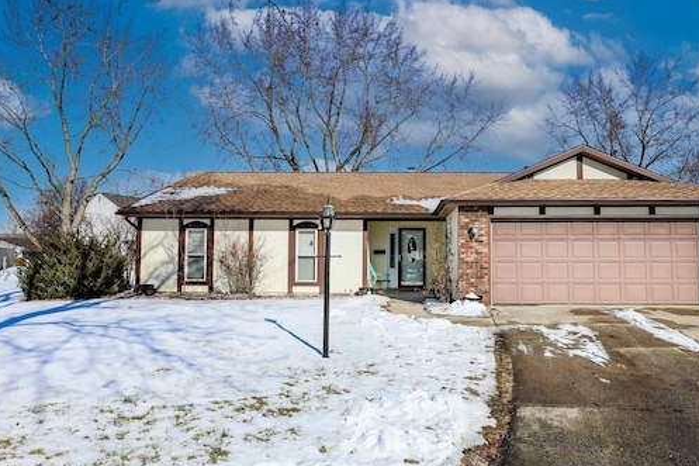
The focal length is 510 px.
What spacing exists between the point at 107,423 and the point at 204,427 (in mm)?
844

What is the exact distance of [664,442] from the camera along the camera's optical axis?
3.99 meters

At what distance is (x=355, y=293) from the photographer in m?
14.8

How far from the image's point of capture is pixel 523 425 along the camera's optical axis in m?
4.42

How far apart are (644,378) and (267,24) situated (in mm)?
5777

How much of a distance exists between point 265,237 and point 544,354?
32.3 ft

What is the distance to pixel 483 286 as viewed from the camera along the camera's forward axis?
11.6 meters

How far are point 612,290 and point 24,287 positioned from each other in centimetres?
1423

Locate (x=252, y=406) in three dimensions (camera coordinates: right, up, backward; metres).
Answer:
(-0.90, -1.62, -4.84)

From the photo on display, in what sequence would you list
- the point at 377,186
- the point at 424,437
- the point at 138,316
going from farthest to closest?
the point at 377,186
the point at 138,316
the point at 424,437

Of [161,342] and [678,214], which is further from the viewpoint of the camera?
[678,214]

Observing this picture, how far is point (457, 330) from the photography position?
8713mm

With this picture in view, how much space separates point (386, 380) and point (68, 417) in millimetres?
3043

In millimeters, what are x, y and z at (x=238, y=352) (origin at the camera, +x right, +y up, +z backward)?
(-1490, -1614, -6989)

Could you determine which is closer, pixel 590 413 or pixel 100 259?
pixel 590 413

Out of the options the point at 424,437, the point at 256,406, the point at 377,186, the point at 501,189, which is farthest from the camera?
the point at 377,186

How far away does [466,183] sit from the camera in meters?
18.0

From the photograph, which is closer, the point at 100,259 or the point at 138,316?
the point at 138,316

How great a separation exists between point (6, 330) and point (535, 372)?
309 inches

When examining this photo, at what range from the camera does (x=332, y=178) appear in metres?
18.5

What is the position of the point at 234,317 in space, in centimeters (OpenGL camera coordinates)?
(-215, -159, -973)

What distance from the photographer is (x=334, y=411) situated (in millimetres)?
4673

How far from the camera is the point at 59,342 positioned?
23.7 ft
